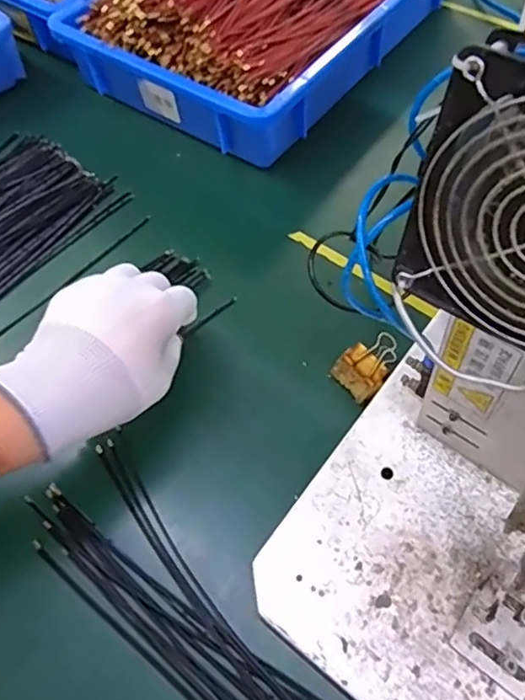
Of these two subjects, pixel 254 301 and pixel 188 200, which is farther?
pixel 188 200

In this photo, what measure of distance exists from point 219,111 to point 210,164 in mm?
74

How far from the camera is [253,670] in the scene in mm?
357

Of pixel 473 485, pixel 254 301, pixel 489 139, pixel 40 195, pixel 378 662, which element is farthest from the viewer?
pixel 40 195

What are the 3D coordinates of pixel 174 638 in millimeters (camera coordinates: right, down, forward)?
(-50, 164, 370)

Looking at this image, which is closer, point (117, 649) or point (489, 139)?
point (489, 139)

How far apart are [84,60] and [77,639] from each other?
53.7 cm

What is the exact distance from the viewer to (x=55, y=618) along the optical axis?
0.406 m

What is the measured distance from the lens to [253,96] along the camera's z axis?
53.2 cm

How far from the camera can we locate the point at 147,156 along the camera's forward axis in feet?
1.994

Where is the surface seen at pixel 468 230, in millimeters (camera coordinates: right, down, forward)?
(90, -53, 248)

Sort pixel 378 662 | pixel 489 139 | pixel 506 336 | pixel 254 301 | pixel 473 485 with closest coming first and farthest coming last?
pixel 489 139 < pixel 506 336 < pixel 378 662 < pixel 473 485 < pixel 254 301

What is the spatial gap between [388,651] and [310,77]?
0.467 meters

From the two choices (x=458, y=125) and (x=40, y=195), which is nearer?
(x=458, y=125)

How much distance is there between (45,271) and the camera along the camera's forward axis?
529 millimetres

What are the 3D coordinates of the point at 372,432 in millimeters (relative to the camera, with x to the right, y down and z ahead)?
(75, 54, 406)

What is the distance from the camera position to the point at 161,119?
62.1 cm

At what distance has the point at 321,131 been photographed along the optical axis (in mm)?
601

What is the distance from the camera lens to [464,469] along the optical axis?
0.387m

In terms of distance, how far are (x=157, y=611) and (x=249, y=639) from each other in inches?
2.27

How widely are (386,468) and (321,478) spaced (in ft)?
0.140

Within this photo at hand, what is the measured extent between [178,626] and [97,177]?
40.1cm

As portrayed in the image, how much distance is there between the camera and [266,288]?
1.656ft
